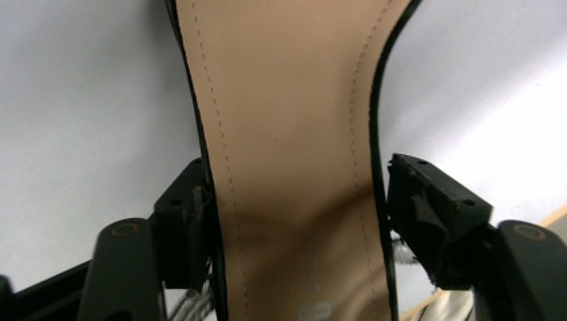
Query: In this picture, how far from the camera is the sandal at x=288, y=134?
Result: 74 mm.
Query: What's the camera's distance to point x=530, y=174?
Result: 137 mm.
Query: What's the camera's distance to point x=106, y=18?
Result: 91 mm.
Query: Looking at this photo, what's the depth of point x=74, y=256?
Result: 118 mm.
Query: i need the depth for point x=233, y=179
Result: 74 mm.
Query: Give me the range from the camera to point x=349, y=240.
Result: 78 mm.
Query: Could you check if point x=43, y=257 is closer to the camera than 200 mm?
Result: Yes.
